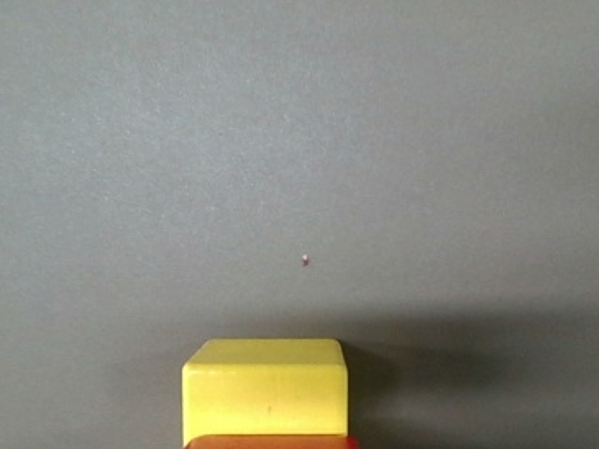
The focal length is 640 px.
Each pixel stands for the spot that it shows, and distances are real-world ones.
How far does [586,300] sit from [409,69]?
108mm

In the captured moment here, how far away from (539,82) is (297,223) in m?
0.100

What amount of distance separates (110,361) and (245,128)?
0.329 feet

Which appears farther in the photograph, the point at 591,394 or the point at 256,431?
the point at 591,394

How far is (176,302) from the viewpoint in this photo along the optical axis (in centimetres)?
23.5

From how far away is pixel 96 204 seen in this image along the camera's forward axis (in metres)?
0.235

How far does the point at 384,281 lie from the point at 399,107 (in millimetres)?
63

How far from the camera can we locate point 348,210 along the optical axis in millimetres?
235

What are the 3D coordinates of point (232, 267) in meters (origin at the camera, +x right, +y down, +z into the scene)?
(-0.025, 0.016, 0.235)

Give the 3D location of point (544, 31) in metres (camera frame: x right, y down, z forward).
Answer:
(0.087, -0.068, 0.234)

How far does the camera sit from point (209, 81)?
23.4 centimetres

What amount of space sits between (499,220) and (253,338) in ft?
0.331

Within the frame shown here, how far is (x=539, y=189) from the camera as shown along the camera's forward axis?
23.5cm

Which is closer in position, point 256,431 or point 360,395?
point 256,431

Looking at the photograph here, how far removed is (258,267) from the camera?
235mm

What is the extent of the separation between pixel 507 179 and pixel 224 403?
130mm

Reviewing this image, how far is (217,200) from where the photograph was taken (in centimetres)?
23.5

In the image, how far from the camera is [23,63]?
234mm

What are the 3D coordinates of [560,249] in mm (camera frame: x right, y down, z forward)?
(97, 10, 235)

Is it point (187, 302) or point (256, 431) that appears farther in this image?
point (187, 302)

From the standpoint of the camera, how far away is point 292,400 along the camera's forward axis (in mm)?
186
